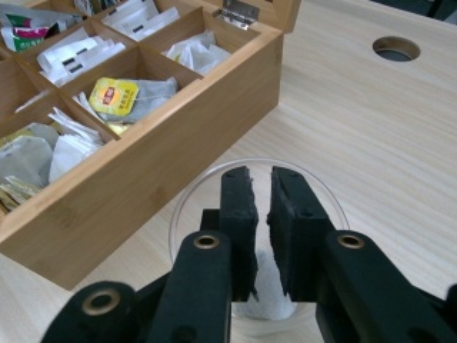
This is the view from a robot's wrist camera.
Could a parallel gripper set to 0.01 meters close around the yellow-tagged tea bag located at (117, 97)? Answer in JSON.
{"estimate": false}
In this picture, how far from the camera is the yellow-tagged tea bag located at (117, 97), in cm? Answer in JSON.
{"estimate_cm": 22.2}
